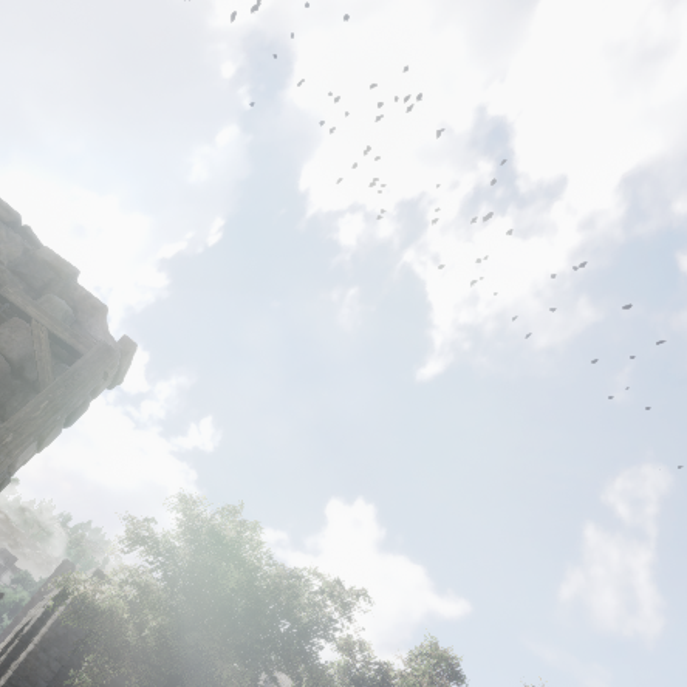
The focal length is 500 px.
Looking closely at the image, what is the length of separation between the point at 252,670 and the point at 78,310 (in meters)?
12.3

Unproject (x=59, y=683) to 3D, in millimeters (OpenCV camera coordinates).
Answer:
(-10923, 13022, 17554)

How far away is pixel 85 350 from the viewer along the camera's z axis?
554cm

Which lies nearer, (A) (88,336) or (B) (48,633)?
(A) (88,336)

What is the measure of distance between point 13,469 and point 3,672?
783 inches

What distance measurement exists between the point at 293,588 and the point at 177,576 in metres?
3.71

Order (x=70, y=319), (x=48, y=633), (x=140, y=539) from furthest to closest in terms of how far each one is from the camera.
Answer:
1. (x=48, y=633)
2. (x=140, y=539)
3. (x=70, y=319)

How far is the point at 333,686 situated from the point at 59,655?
10.9 m

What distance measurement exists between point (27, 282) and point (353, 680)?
19.0m

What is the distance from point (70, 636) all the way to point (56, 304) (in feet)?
57.5

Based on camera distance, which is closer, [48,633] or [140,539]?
[140,539]

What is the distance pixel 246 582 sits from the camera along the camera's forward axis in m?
13.1

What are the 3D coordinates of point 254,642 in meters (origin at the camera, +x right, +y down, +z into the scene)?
(-2.56, 8.41, 13.40)

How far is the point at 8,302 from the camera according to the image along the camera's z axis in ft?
17.8

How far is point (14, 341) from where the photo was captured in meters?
6.72

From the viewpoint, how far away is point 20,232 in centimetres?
808

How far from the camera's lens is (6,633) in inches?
1731

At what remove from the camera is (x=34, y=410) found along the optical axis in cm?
486

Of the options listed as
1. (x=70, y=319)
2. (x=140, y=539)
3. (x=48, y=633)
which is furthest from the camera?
(x=48, y=633)

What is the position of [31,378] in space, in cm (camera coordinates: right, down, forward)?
(-461, 53, 686)

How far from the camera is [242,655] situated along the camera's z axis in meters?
12.7

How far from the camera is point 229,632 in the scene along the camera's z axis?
544 inches
